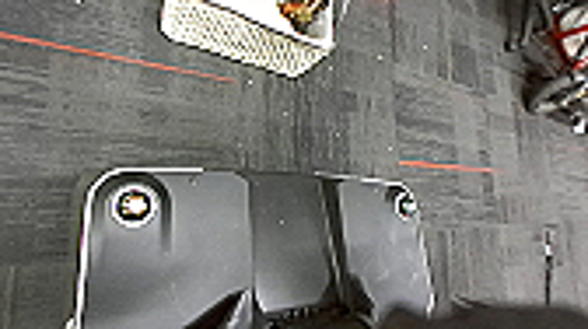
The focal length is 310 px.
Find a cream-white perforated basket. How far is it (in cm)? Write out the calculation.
Position in the image: (239, 29)
Edge pixels: (161, 23), (334, 45)
Size in pixels = sqrt((334 - 161)**2 + (45 - 23)**2) = 174 px
True size ~ 41.3 cm
Distance = focal length * true size / size in pixels = 310 * 41.3 / 174 = 73.6 cm
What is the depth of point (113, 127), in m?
0.67
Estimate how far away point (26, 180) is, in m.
0.58
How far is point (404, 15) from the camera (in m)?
1.24
